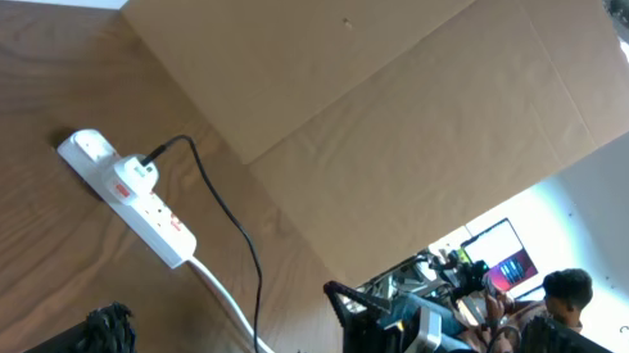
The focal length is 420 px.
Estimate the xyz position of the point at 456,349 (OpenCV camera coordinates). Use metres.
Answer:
(0.156, 0.190, 0.445)

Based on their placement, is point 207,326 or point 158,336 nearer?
point 158,336

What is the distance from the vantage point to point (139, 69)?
2.636 ft

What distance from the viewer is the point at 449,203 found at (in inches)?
37.41

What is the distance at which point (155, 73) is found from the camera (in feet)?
2.811

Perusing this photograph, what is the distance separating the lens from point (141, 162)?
52.2cm

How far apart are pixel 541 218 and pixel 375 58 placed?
3.188 m

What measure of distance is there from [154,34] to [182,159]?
0.320m

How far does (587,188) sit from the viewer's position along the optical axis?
3333mm

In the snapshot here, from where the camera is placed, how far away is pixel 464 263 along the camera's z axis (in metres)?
2.778

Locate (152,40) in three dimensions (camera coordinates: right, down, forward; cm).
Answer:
(-34.0, -28.5, 89.1)

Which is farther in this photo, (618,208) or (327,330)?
(618,208)

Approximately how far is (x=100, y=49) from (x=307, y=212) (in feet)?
1.754

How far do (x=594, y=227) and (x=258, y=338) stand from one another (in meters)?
3.694

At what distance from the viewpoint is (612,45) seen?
0.807 metres

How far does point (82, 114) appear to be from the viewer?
0.584 meters

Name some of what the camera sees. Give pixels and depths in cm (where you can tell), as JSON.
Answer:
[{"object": "brown panel", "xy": [428, 102], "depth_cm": 88.1}, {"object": "white cord", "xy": [224, 295]}, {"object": "person", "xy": [569, 295]}, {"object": "lit screen", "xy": [498, 257], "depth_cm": 325.3}]

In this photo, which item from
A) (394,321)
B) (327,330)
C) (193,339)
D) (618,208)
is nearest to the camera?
(394,321)
